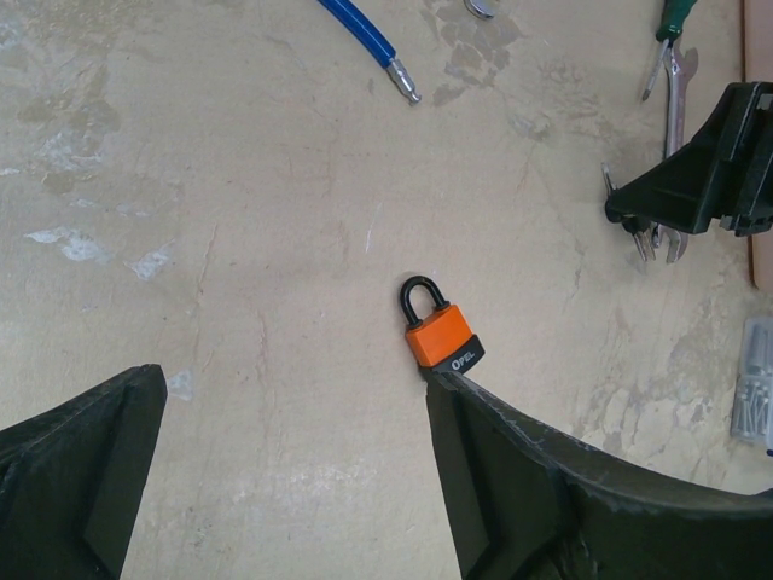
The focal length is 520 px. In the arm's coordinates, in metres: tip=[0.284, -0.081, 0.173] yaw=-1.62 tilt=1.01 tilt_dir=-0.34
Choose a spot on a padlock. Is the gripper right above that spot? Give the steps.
Padlock: at (442, 336)
Where the gripper would land: (189, 363)
Gap right in the picture ≈ 0.163 m
Gap up in the picture ≈ 0.017 m
Picture right, in the arm's axes = (cos(yaw), sin(yaw)) = (cos(-1.62), sin(-1.62)) = (-0.049, -0.999)
Picture up, in the arm's axes = (-sin(yaw), cos(yaw)) = (0.999, -0.049)
Move = gap right × picture right + gap up × picture up = 0.163 × (-0.049, -0.999) + 0.017 × (0.999, -0.049) = (0.009, -0.164) m
New position = tip + move = (0.284, -0.081) + (0.009, -0.164) = (0.293, -0.245) m
Distance to move = √(0.009² + (-0.164)²) = 0.164 m
Lined up (within 0.02 m)? 0.164 ≥ 0.02, so no
